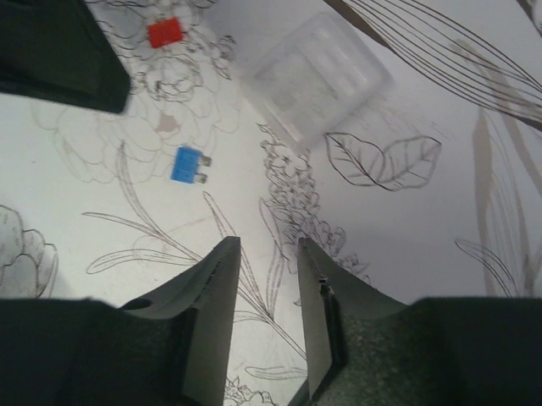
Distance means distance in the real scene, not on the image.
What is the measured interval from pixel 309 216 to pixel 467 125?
10.3 cm

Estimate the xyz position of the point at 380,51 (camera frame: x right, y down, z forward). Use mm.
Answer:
(61, -88, 188)

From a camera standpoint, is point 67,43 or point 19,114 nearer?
point 67,43

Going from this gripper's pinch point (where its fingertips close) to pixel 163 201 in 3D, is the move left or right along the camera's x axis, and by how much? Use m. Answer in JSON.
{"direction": "left", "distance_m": 0.058}

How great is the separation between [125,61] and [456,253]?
220mm

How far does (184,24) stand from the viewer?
7.49 inches

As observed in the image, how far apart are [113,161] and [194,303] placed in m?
0.146

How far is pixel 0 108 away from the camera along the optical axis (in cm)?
19.3

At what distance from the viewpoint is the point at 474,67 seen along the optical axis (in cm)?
18.7

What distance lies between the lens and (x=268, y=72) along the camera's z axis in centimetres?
18.9

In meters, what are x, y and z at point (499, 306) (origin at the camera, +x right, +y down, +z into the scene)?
(0.024, 0.011, 0.035)

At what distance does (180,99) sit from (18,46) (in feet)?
0.362

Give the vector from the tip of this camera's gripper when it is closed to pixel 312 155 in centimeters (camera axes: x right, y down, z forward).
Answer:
(2.7, -4.6, 4.1)

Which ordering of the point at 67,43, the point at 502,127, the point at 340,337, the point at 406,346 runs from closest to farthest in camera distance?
the point at 406,346 → the point at 340,337 → the point at 67,43 → the point at 502,127

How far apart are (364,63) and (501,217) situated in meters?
0.118

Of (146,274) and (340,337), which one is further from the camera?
(146,274)

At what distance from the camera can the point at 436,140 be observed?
0.188 metres

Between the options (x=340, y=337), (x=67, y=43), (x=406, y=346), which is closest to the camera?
(x=406, y=346)

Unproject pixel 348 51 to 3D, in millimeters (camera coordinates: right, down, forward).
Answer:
(43, -88, 188)

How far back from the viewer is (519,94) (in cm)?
18.7

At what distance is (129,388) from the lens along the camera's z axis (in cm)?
4.6

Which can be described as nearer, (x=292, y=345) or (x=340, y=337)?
(x=340, y=337)

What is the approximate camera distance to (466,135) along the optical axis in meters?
0.188

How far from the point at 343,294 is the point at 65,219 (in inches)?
6.99

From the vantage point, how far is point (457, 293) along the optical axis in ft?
0.619

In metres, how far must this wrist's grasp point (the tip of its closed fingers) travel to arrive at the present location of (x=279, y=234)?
0.042

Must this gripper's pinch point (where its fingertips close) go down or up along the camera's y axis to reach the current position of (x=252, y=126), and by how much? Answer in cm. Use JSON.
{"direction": "up", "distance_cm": 6.3}
